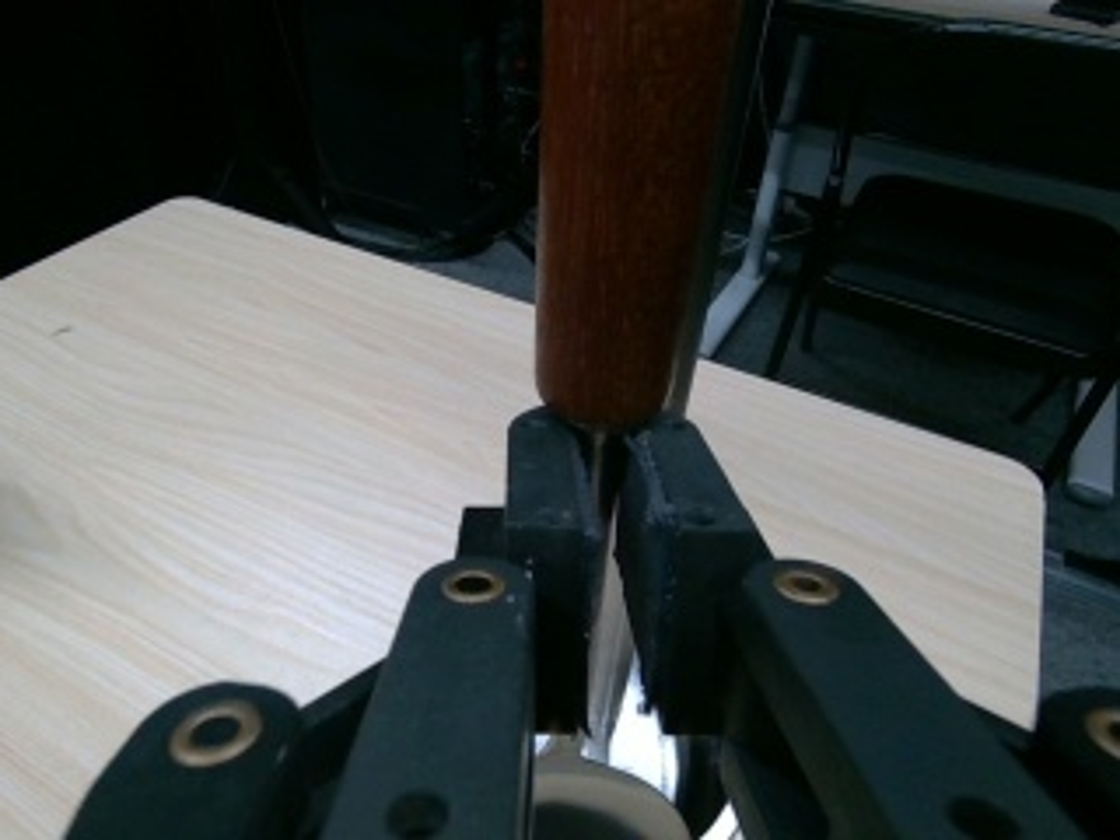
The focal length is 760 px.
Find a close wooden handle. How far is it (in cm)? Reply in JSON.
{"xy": [638, 54], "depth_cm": 7.0}
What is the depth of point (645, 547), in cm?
8.2
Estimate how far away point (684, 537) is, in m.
0.074
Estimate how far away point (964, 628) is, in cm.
40.3
